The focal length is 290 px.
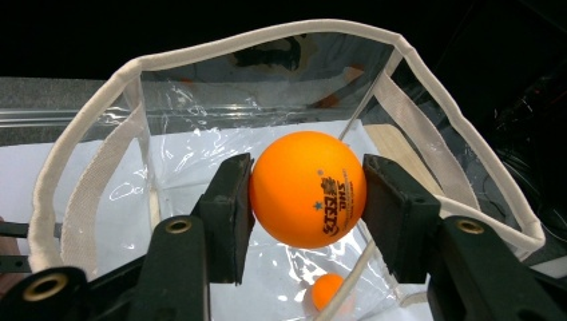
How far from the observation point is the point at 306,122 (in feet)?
1.521

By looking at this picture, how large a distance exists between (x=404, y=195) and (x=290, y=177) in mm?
30

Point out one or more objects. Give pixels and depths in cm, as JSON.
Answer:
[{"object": "orange ball", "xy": [308, 187], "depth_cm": 7.9}]

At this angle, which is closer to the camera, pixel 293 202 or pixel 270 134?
pixel 293 202

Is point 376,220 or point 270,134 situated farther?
point 270,134

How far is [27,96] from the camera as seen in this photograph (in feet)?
3.672

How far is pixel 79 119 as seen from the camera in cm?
14.3

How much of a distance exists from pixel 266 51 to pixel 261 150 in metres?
0.181

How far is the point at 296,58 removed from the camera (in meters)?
0.268

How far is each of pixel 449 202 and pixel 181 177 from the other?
0.291 metres

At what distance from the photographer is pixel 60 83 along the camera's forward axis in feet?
3.931

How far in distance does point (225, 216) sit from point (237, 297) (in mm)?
260

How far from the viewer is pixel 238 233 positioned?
7.5 centimetres

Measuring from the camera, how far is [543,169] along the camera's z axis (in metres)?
1.444

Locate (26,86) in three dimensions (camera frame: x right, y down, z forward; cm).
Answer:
(-102.2, -29.4, 114.9)

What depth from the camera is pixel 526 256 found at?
0.163 m

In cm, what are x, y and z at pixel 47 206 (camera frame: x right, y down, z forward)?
(-10.0, 2.0, 12.2)
